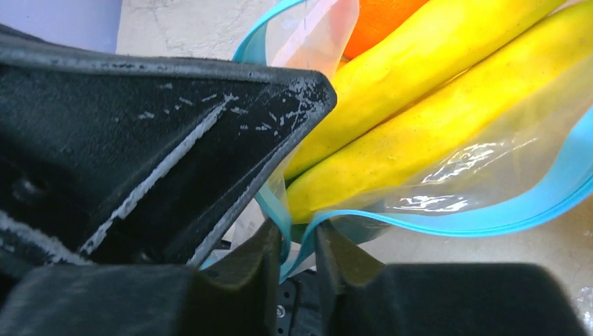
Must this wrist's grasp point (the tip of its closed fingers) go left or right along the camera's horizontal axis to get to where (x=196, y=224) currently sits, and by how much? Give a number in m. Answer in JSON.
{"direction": "left", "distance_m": 0.027}

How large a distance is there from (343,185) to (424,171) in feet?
0.122

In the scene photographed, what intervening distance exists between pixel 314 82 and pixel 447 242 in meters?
0.234

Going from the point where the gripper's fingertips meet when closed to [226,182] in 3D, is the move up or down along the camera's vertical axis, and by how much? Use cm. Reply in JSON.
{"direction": "up", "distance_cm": 2.3}

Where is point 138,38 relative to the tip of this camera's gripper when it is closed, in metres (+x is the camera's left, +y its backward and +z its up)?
(0.233, -0.282, 0.217)

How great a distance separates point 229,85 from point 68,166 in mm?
41

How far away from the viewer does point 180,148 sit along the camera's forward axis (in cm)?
7.7

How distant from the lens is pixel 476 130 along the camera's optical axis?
0.129m

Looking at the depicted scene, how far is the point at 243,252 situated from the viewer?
96 millimetres

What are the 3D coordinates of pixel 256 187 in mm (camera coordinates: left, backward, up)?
(13, -88, -5)

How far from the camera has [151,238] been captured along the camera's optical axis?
78mm

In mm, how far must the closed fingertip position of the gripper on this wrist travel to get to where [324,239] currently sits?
42

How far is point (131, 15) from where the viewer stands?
0.437m

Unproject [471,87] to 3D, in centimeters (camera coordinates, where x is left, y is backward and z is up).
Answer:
(-7.3, -13.0, 3.6)

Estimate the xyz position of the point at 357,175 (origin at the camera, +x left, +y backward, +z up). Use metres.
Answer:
(-0.025, -0.140, -0.002)

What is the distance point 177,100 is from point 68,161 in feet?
0.089

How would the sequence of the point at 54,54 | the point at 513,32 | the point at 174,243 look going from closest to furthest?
the point at 54,54
the point at 174,243
the point at 513,32

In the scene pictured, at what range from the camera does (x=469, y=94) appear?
13.0 centimetres

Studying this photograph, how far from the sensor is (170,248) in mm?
80

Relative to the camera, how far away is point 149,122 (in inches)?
2.84

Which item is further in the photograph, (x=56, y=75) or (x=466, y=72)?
(x=466, y=72)

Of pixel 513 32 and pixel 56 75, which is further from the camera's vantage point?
pixel 513 32

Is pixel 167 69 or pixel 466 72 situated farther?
pixel 466 72

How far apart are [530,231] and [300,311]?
0.225m

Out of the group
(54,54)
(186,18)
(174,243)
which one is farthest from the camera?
(186,18)

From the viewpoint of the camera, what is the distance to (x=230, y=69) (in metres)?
0.079

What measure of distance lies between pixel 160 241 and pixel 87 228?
17 millimetres
